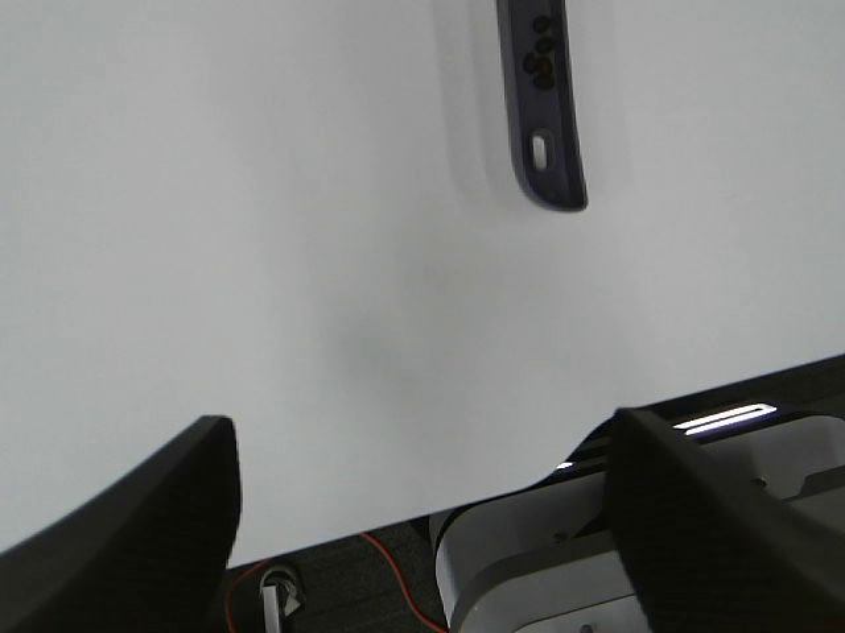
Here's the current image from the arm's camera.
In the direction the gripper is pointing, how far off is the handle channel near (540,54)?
23.0 cm
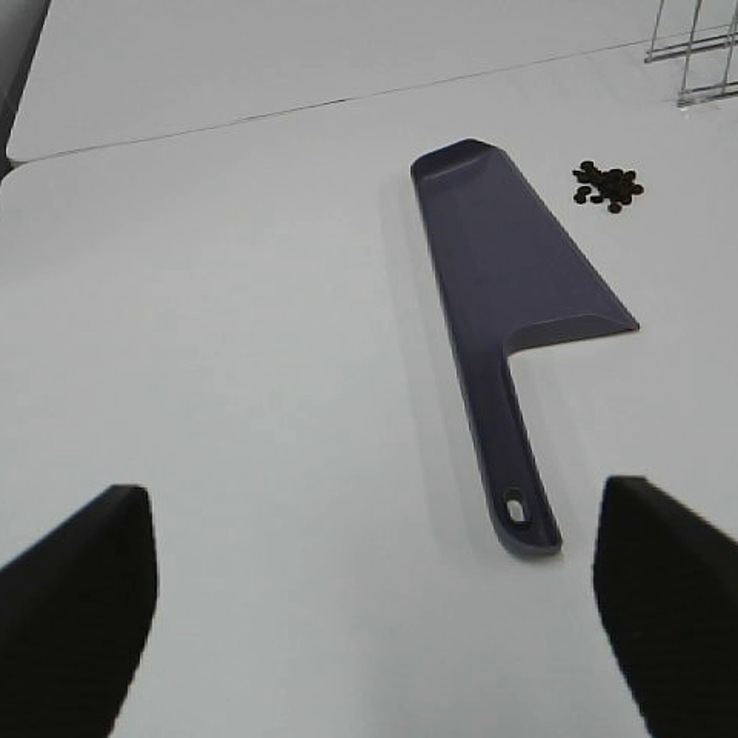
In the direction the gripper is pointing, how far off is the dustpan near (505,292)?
36.3 cm
